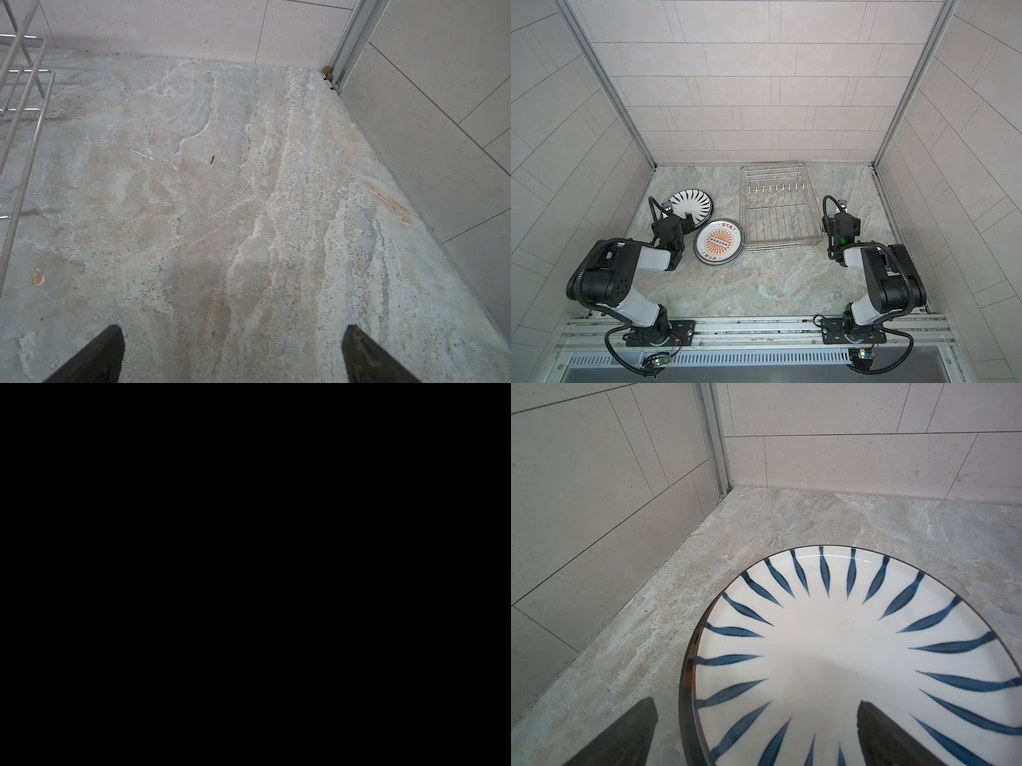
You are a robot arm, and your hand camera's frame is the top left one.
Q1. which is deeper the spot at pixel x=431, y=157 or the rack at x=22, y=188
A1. the spot at pixel x=431, y=157

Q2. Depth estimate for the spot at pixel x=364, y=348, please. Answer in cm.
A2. 7.8 cm

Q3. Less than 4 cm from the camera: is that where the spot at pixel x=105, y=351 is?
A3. no

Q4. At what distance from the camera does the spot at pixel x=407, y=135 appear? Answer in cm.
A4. 35.2 cm

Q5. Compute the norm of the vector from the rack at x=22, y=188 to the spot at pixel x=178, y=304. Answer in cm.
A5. 15.1 cm

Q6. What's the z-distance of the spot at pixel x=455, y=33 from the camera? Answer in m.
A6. 0.306 m

